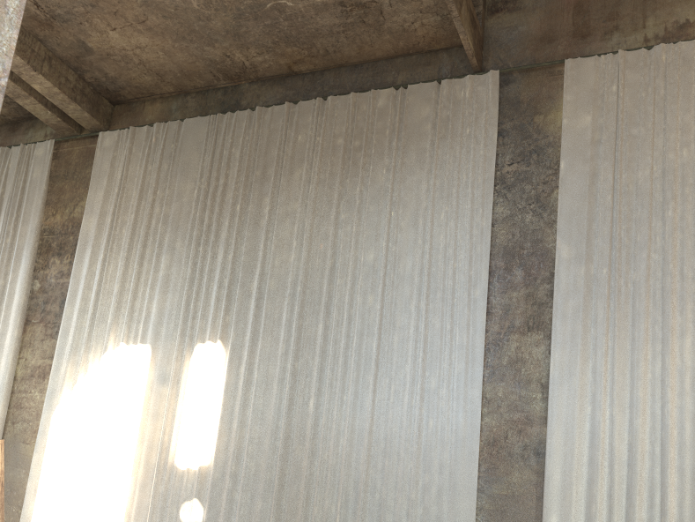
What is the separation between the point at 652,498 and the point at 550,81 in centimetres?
637

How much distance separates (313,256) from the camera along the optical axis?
489 inches

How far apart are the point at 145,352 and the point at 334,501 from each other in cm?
433

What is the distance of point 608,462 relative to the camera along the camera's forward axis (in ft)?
30.8

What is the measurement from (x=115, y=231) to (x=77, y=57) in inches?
121

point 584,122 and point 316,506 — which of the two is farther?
point 584,122

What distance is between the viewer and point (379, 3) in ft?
40.5

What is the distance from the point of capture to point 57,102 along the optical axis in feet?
48.7

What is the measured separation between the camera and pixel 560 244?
10.8 metres

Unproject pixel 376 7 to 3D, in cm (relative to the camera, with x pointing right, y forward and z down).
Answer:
(45, 1243, -378)

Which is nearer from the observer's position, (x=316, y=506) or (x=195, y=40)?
(x=316, y=506)

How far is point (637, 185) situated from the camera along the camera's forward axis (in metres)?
10.7

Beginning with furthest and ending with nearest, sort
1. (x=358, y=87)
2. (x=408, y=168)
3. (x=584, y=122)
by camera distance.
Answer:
(x=358, y=87), (x=408, y=168), (x=584, y=122)

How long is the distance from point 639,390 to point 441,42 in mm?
6491

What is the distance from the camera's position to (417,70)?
43.2 feet

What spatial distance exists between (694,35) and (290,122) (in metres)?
6.34

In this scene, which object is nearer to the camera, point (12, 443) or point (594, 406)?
point (594, 406)

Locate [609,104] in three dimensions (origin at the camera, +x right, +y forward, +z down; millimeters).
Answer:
(3731, 11349, -2201)

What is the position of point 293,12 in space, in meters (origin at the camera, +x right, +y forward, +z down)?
(-0.82, 12.75, -3.79)

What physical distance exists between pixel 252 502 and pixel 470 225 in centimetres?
518

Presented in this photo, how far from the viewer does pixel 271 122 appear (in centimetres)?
1378

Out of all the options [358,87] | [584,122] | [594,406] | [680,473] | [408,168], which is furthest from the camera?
[358,87]

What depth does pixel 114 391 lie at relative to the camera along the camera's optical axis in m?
12.8
